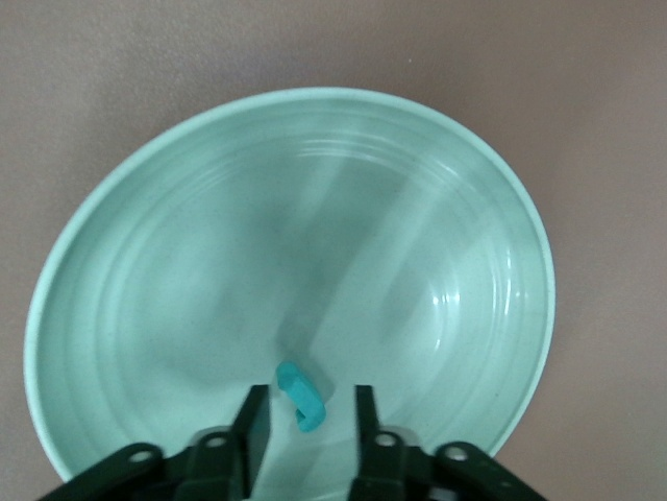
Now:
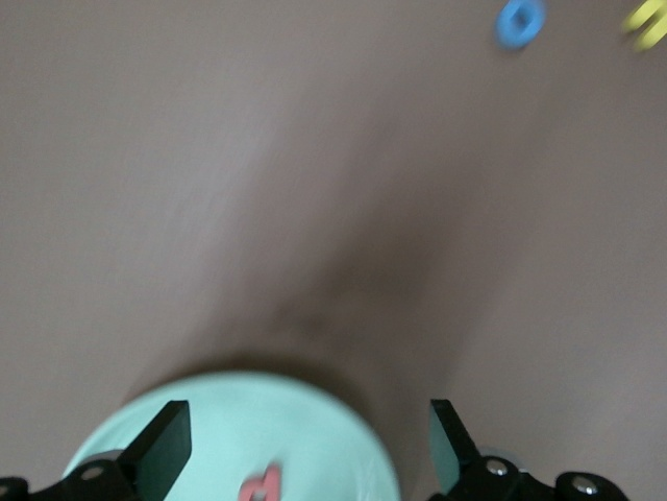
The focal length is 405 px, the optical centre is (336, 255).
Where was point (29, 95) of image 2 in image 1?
out of view
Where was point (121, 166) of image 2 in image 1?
out of view
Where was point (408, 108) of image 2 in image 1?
out of view
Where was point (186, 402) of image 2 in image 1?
on the gripper
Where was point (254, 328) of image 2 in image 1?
[354, 52]
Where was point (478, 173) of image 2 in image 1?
out of view
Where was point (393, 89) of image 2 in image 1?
out of view
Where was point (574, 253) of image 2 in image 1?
out of view
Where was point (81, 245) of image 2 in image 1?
out of view
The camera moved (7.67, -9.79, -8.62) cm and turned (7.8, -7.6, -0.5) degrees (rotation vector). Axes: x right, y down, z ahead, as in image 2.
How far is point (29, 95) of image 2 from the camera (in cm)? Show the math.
Match in image 1: out of view, so can't triangulate
Depth by eye ~ 21.1 cm
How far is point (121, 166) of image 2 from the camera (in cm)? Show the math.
Match in image 1: out of view, so can't triangulate
Depth by eye ~ 22.1 cm
